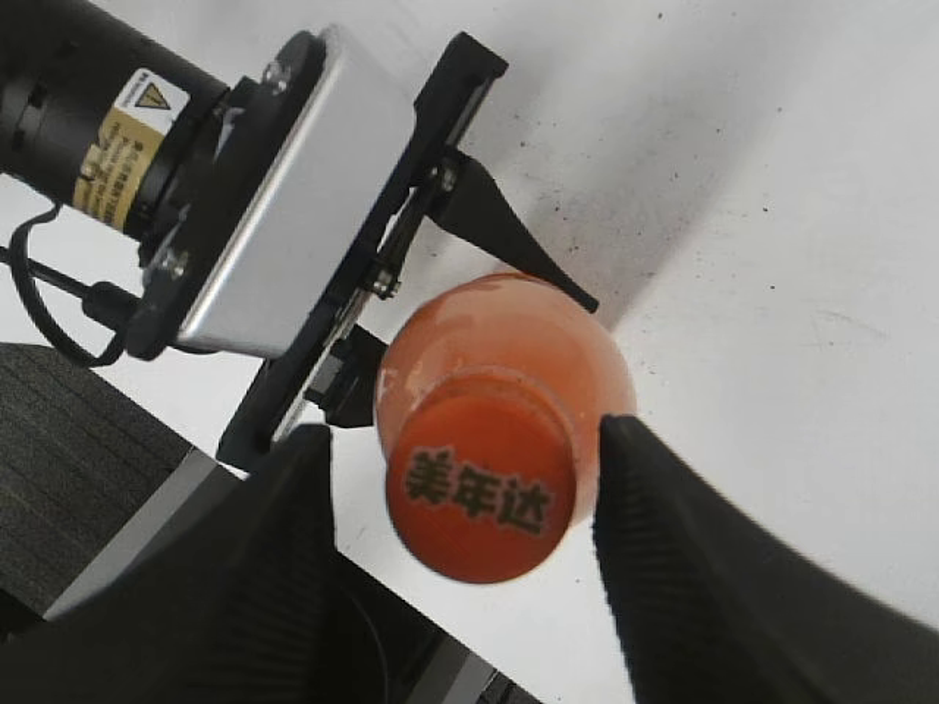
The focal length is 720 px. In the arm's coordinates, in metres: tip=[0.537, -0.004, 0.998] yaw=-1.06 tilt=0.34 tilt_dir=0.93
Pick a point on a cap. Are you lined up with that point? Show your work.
Cap: at (480, 492)
Where the gripper would land: (465, 475)
Gap right in the picture ≈ 0.004 m
Gap up in the picture ≈ 0.003 m
Picture right, in the arm's axes = (cos(yaw), sin(yaw)) = (cos(-1.06), sin(-1.06)) = (0.489, -0.872)
Picture up, in the arm's axes = (-sin(yaw), cos(yaw)) = (0.872, 0.489)
Move = gap right * picture right + gap up * picture up = 0.004 * (0.489, -0.872) + 0.003 * (0.872, 0.489) = (0.005, -0.002) m
Target = tip + move = (0.537, -0.004) + (0.005, -0.002) = (0.542, -0.006) m
Length of the move = sqrt(0.005^2 + (-0.002)^2) = 0.005 m
Lined up (within 0.02 m)? 0.005 < 0.02, so yes
